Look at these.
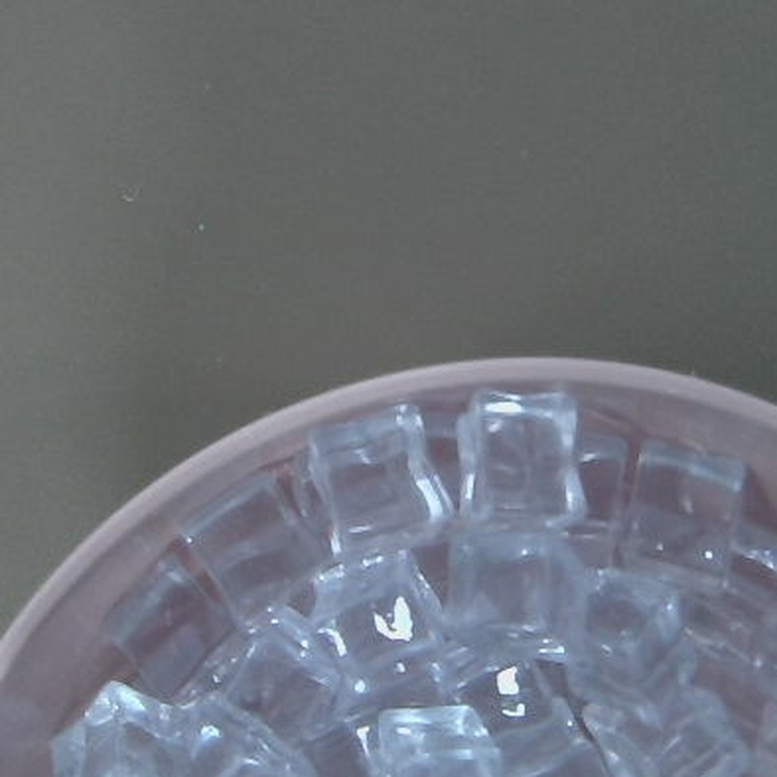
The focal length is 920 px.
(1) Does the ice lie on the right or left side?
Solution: Right
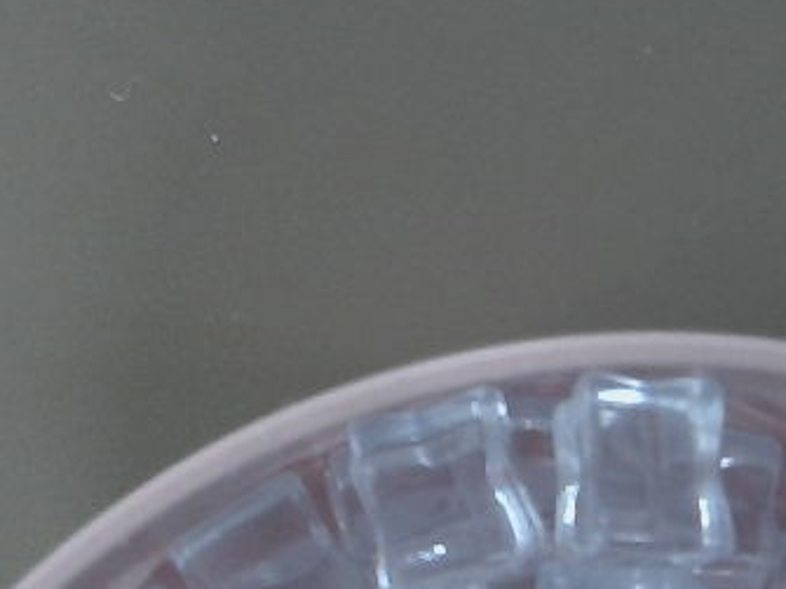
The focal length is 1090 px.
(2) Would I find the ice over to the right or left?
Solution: Right
